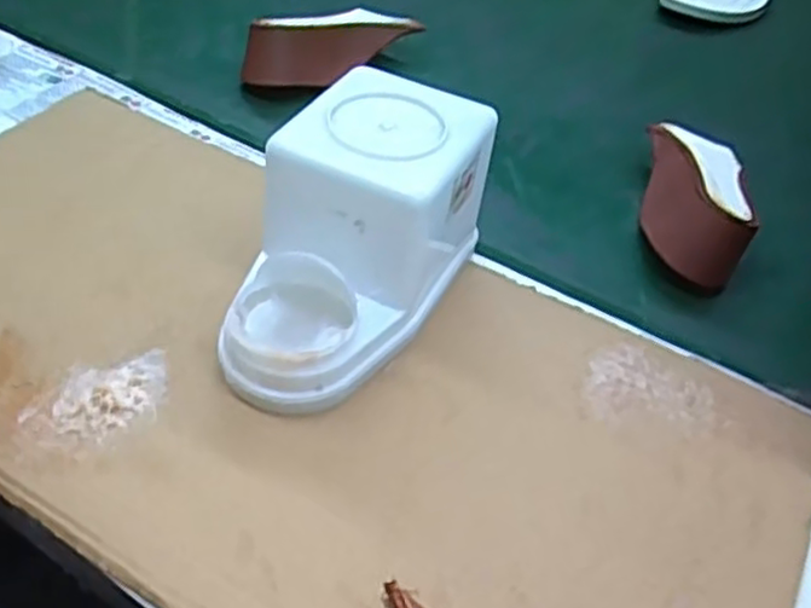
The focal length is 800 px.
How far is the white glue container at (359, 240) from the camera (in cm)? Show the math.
Endpoints: (383, 70), (298, 414)
Physical size ≈ 19.8 cm
Size in pixels = √((383 - 298)² + (414 - 70)²) = 354 px
Depth = focal length · physical size / size in pixels = 800 · 19.8 / 354 = 44.7 cm
